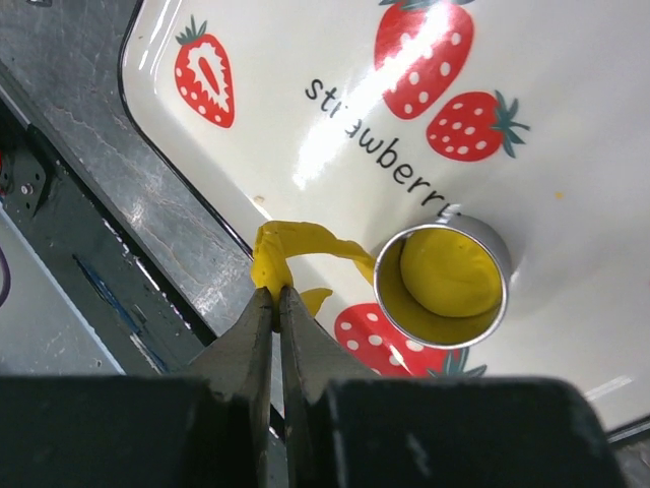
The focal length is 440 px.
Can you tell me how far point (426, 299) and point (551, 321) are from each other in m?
0.06

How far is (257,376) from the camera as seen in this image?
76 mm

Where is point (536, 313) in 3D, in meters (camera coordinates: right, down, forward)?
(0.103, 0.034, 0.226)

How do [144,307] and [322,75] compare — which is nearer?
[322,75]

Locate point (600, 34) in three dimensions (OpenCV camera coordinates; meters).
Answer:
(0.109, -0.084, 0.186)

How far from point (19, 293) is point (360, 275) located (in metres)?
0.43

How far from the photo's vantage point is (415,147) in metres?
0.23

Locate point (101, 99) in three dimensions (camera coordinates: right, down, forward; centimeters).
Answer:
(-17.6, -11.4, 32.8)

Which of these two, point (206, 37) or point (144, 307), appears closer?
point (206, 37)

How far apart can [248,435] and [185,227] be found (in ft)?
0.96

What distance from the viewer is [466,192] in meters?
0.23

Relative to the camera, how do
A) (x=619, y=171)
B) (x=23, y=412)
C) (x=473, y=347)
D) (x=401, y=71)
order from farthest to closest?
(x=473, y=347) > (x=401, y=71) > (x=619, y=171) > (x=23, y=412)

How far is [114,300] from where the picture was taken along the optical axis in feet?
1.27

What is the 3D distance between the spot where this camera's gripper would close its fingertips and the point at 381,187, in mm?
116

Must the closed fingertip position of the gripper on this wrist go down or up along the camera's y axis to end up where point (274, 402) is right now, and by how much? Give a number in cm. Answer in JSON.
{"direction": "down", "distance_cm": 2.5}

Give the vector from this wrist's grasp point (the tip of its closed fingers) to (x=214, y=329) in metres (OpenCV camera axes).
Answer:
(-0.072, 0.050, 0.193)

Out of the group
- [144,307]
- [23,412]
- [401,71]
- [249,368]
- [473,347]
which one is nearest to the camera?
[23,412]

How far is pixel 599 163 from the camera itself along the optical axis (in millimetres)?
198

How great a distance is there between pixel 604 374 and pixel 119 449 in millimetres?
245

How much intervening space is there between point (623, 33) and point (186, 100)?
23.3 cm

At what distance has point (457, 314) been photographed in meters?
0.24

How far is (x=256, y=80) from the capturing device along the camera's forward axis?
0.848ft

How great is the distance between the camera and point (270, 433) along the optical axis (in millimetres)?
337

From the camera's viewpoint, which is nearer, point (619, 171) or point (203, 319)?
point (619, 171)

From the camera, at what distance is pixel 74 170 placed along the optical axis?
37.2 cm

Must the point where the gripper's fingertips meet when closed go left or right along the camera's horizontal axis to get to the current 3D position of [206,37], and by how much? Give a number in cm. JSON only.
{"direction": "left", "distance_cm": 5.7}

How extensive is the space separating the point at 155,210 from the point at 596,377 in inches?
11.80
